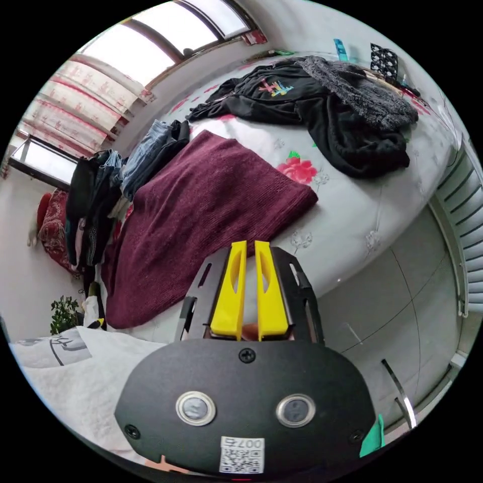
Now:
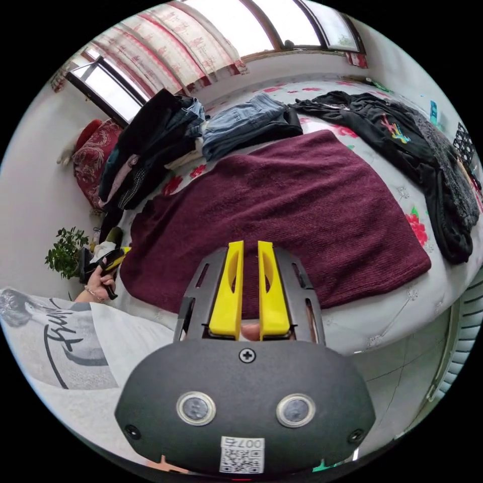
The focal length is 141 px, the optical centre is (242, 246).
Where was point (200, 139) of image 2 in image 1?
[122, 184]
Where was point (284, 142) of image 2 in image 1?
[175, 159]
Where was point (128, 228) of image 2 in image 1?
[100, 279]
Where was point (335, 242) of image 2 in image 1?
[202, 230]
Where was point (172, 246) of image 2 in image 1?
[124, 279]
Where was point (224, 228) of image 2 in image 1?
[143, 253]
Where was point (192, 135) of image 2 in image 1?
[116, 184]
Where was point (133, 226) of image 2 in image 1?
[102, 276]
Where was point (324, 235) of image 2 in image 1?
[194, 228]
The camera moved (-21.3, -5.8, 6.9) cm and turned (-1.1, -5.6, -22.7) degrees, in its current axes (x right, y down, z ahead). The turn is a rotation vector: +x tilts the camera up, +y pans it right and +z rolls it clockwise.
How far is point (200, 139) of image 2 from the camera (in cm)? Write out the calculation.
Same point in image 1: (122, 184)
Lens distortion: too large to triangulate
Depth by eye ≈ 52.6 cm
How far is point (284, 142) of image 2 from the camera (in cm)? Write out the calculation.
Same point in image 1: (175, 159)
Lens distortion: too large to triangulate
Depth by eye ≈ 38.9 cm
